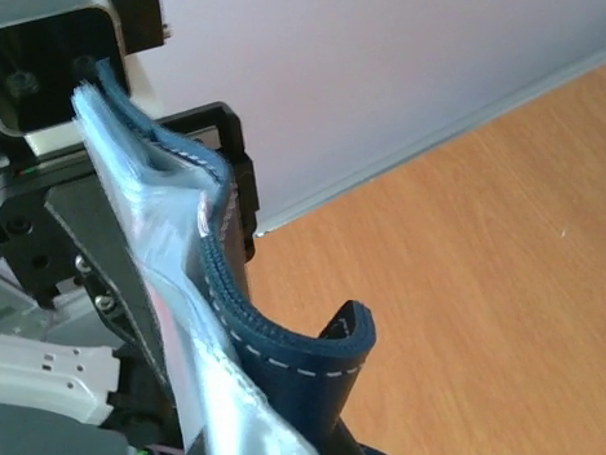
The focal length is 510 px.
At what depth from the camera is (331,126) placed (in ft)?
2.35

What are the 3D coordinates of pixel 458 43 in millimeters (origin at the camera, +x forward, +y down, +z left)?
(676, -238, -200)

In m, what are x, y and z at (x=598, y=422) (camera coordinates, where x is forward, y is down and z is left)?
(0.441, 0.166, -0.253)

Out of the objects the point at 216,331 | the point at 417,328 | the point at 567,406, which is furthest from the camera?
the point at 417,328

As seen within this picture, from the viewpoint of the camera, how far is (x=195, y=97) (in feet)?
2.10

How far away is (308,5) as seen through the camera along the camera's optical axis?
23.43 inches

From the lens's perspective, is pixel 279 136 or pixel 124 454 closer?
pixel 124 454

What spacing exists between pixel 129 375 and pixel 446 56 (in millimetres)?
552

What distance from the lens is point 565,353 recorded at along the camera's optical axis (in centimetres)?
48.4

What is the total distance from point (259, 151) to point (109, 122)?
616 millimetres

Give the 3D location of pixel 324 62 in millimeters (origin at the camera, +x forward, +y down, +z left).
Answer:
(651, -208, -27)

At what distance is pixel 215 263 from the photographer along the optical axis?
2.93 inches

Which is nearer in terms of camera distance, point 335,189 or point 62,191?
point 62,191

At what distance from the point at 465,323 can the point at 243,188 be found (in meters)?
0.39

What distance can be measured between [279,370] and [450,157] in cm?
66.1

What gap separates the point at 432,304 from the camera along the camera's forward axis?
0.57 metres

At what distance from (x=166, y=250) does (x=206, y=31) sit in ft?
1.84

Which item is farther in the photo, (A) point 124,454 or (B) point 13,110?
(A) point 124,454

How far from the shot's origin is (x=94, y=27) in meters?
0.14

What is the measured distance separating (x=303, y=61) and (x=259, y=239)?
0.830ft

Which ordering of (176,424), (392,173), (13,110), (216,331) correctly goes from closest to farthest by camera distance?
(216,331)
(13,110)
(176,424)
(392,173)

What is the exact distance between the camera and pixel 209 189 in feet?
0.30

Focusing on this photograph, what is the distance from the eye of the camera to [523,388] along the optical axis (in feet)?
1.57
